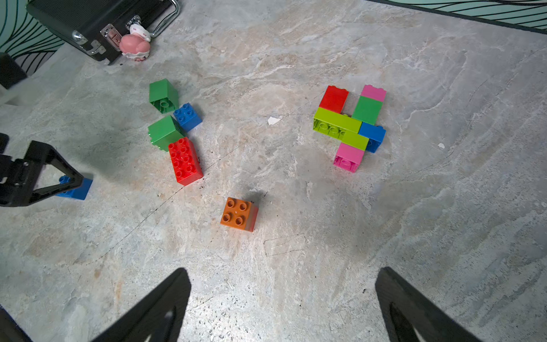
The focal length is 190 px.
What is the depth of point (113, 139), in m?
0.331
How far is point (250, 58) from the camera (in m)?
0.369
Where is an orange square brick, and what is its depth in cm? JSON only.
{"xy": [238, 213], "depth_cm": 22.9}
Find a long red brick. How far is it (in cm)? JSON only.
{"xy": [186, 161], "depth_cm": 28.4}
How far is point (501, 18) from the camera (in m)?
0.347
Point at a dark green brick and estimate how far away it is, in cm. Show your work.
Pixel: (164, 131)
Endpoints: (152, 143), (178, 124)
Apparent span = √((178 − 152)² + (143 − 124)²) = 32 px
True span ≈ 4.7 cm
Depth = focal length × true span / apparent span = 190 × 4.7 / 32 = 27.9 cm
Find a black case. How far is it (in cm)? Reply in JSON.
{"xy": [88, 23], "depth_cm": 35.7}
